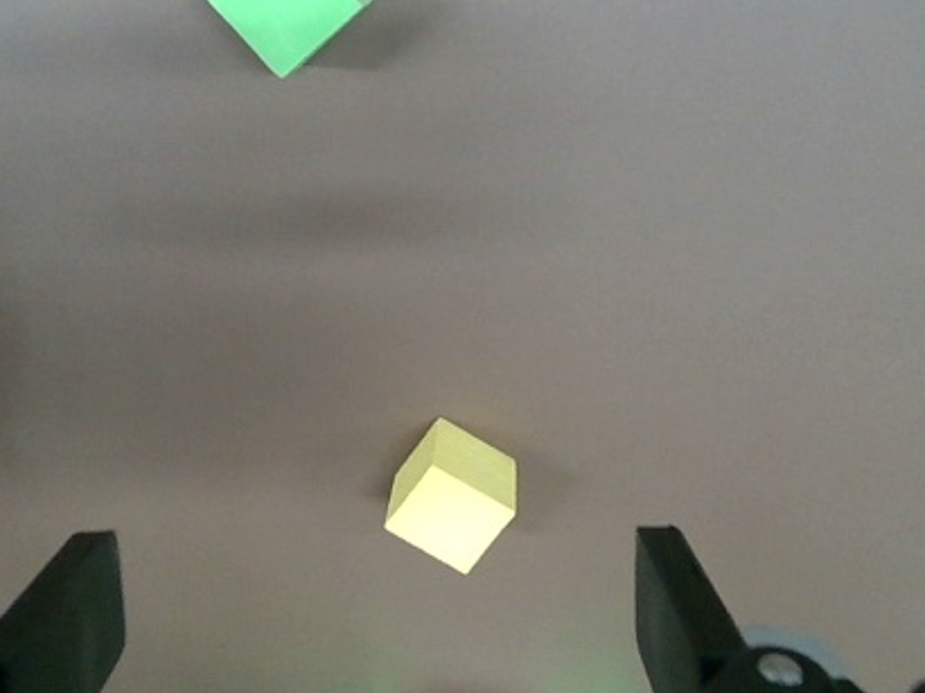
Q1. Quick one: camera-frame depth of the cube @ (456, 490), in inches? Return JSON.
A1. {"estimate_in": 21.9}

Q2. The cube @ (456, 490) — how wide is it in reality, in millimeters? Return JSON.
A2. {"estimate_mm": 77}

